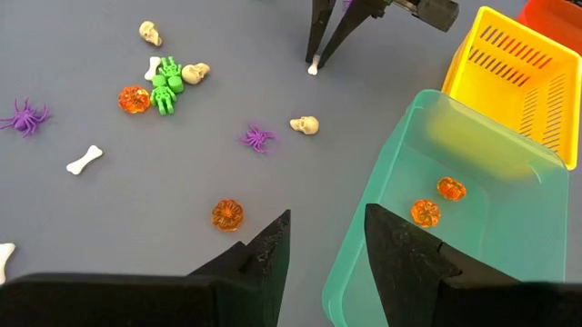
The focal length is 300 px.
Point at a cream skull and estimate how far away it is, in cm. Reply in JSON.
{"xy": [306, 123], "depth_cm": 25.7}
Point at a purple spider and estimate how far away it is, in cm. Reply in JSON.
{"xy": [27, 119], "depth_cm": 22.1}
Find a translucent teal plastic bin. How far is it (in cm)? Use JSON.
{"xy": [504, 225], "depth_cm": 25.2}
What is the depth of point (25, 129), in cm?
22.1
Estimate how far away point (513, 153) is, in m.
0.238
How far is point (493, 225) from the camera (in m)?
0.260
